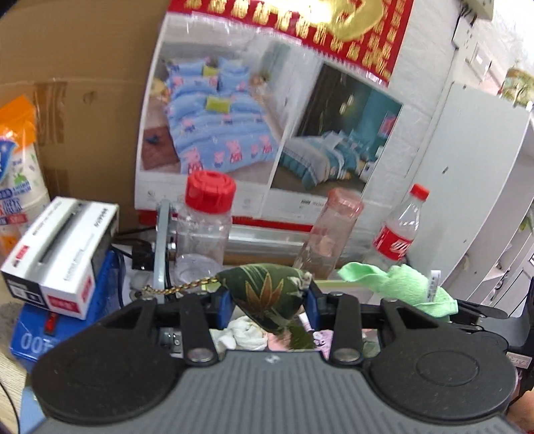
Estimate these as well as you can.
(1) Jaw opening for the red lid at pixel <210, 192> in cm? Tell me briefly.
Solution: Probably around 5.2 centimetres.
